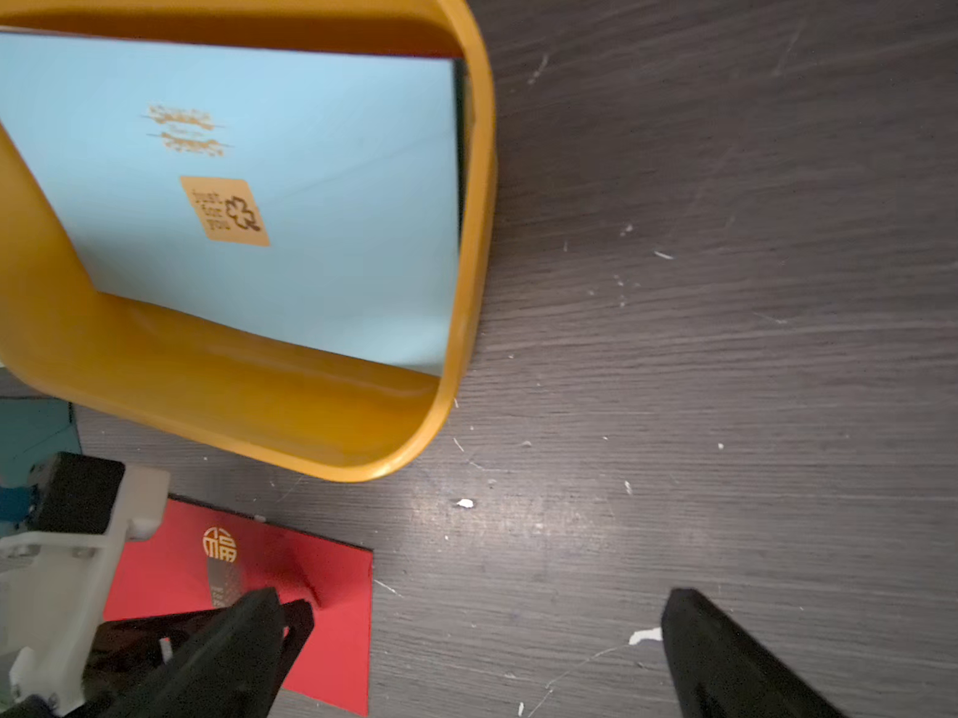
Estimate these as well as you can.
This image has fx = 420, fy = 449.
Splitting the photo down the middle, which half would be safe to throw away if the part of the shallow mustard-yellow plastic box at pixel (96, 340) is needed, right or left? Right
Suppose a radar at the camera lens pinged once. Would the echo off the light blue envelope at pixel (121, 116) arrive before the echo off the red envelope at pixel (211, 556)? Yes
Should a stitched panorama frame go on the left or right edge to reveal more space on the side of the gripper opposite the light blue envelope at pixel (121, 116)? Right
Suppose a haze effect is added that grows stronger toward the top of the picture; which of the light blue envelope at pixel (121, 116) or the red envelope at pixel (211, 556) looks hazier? The light blue envelope
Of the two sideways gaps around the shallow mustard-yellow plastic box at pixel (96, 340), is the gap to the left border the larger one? No
